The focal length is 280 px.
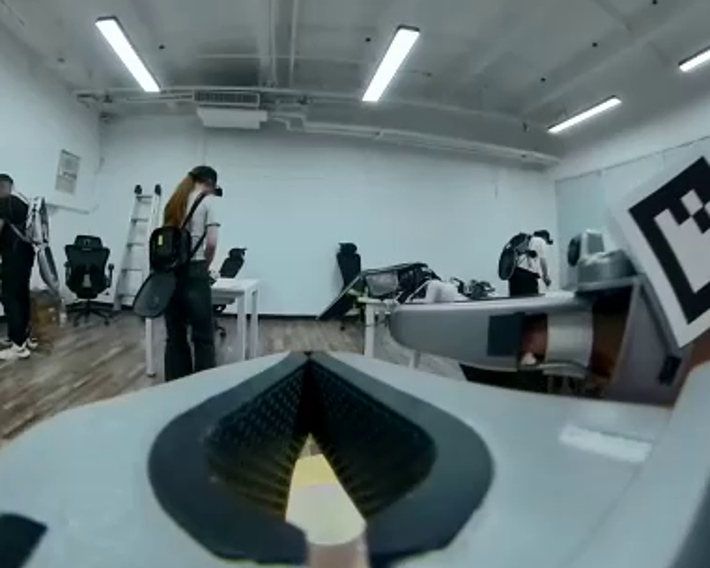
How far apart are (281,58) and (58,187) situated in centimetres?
329.0

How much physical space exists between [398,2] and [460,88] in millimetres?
1972

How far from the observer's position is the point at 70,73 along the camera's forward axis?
5.332 feet

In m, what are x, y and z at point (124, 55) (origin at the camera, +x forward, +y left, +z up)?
(1.393, 1.967, 1.927)

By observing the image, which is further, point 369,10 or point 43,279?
point 369,10

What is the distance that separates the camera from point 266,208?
11.904 ft

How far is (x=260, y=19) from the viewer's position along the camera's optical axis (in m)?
1.835

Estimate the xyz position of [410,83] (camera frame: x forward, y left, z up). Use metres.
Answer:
(3.419, -0.911, 2.803)

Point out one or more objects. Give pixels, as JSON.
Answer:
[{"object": "cup", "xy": [337, 563]}]

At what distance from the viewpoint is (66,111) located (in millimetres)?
1891

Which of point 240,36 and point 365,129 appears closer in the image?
point 240,36

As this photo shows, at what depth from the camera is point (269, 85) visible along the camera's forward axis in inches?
112.59

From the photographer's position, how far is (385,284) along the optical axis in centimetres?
174.6

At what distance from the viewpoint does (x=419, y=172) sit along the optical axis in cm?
416.9

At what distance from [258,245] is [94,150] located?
2904 millimetres

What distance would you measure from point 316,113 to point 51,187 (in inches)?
142.37

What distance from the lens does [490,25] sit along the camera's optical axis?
2275 mm

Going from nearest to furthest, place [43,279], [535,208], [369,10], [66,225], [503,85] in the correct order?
[43,279]
[369,10]
[66,225]
[503,85]
[535,208]
